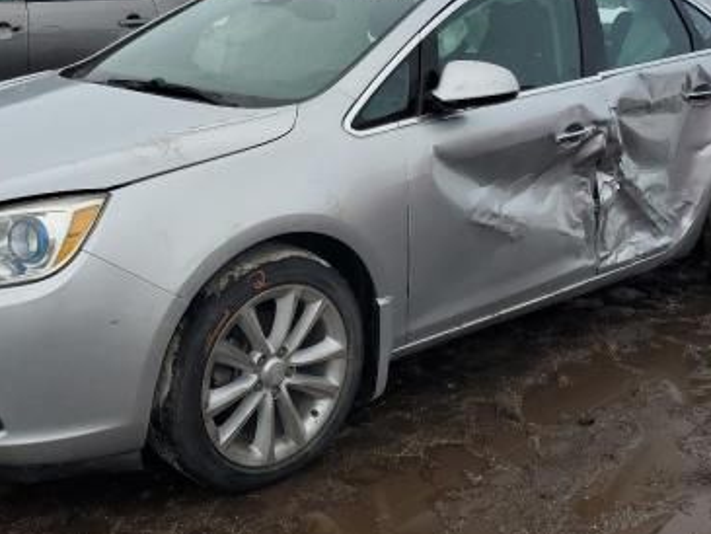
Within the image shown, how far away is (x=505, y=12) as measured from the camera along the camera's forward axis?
3.91 meters

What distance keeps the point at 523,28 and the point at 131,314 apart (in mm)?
2053

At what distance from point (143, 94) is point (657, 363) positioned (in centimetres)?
229

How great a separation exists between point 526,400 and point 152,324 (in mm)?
1647

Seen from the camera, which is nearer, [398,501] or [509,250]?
[398,501]

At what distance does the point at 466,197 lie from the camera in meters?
3.54

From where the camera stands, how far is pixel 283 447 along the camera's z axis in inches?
125

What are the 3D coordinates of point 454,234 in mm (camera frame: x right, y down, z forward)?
(334, -110, 3511)

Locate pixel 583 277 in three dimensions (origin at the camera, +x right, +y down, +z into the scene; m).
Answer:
(0.89, 0.04, 4.11)

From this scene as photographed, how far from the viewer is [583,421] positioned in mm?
3715

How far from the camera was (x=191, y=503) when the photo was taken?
10.2 ft

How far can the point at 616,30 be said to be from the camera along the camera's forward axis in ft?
14.2

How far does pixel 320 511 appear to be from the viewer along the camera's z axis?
3094 mm

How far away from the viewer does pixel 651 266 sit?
177 inches

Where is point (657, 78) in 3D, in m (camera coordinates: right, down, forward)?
(1.27, -0.79, 4.36)

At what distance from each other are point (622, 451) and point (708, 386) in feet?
2.37

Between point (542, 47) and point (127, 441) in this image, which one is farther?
point (542, 47)

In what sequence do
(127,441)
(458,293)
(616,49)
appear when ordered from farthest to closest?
(616,49) → (458,293) → (127,441)

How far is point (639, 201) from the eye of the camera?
4.31 meters

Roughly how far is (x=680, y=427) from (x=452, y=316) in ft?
2.89

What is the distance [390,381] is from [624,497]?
1.09m

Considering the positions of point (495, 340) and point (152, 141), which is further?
point (495, 340)

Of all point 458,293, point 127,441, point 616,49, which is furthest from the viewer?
point 616,49
